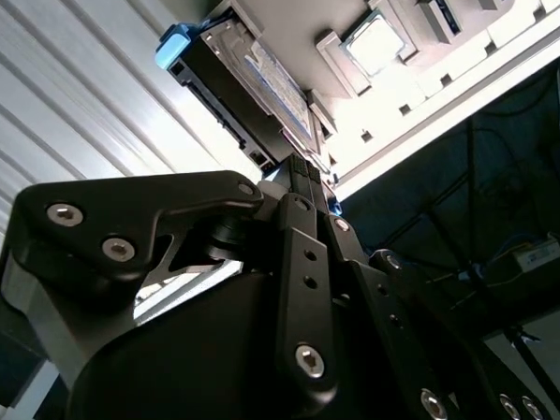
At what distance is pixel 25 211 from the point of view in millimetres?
69

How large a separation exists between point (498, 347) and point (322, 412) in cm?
185.0

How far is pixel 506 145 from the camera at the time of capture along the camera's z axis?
1.192 m

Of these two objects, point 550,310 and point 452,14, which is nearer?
point 452,14

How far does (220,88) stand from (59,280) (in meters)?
0.119

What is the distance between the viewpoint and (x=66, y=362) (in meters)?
0.066

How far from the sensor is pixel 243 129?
0.576 feet

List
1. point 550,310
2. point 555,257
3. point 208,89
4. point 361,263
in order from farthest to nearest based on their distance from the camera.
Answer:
1. point 550,310
2. point 555,257
3. point 208,89
4. point 361,263

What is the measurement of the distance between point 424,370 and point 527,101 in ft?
4.368

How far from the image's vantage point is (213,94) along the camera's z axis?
16.7cm

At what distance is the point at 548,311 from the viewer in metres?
1.572

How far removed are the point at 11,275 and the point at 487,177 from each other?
1.397 metres

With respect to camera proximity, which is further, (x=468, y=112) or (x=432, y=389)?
(x=468, y=112)

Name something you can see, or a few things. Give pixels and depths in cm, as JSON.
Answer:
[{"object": "grey fixture plate", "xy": [286, 13], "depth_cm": 28.1}, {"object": "disk", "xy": [257, 82], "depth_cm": 18.3}]

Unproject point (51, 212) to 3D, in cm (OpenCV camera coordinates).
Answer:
(-4.5, 0.1, 7.1)

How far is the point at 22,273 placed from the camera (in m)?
0.072

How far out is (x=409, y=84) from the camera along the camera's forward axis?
1.023ft

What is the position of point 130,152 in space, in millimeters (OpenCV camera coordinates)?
(-141, -54, 347)
